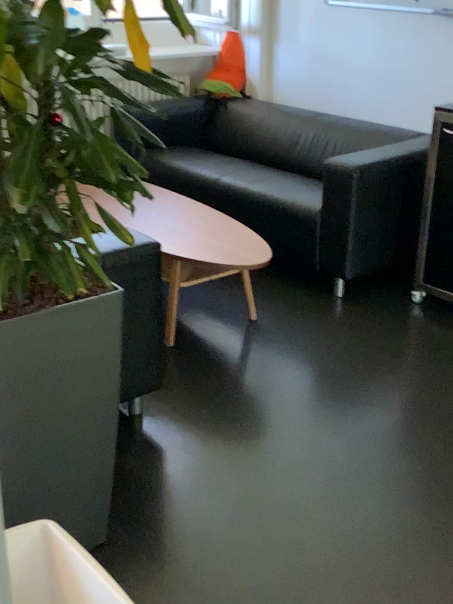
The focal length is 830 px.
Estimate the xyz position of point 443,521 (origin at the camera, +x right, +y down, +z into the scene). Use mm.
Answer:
(622, 626, 2363)

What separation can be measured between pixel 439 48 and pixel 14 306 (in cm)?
294

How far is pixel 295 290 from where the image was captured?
12.8 feet

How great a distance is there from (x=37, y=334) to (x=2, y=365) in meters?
0.10

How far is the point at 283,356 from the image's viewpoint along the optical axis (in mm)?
3285

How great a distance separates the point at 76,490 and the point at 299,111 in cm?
329

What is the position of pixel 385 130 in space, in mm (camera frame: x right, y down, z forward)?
(860, -927, 4411)

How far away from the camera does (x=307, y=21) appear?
4.67 meters

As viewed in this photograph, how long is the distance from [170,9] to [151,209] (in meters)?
1.91

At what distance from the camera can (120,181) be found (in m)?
1.81

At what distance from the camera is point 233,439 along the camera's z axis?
275 centimetres

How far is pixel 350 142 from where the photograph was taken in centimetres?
413

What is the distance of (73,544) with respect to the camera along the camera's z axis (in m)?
1.88

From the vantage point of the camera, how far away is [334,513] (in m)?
2.40

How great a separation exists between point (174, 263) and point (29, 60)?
151cm

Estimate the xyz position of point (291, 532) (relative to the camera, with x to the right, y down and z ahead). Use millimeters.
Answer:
(182, 642, 2317)

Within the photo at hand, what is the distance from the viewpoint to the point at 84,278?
73.0 inches
